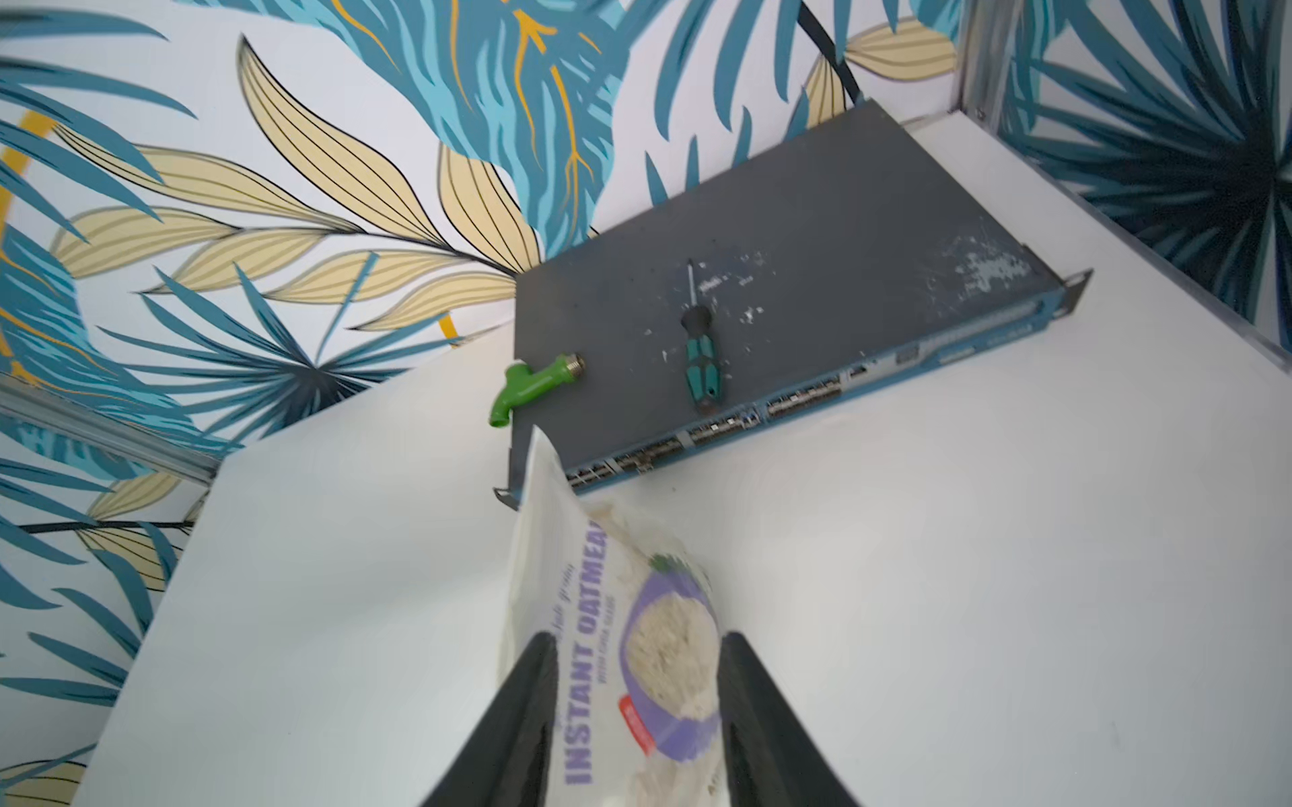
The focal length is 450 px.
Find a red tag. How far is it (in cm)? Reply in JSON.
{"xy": [643, 738], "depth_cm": 19.7}
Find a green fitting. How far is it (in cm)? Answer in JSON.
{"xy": [531, 385], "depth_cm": 43.7}
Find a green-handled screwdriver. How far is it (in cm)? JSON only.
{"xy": [697, 317], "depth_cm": 39.1}
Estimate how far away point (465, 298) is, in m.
0.606
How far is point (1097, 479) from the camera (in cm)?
28.2
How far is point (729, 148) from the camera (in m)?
0.517
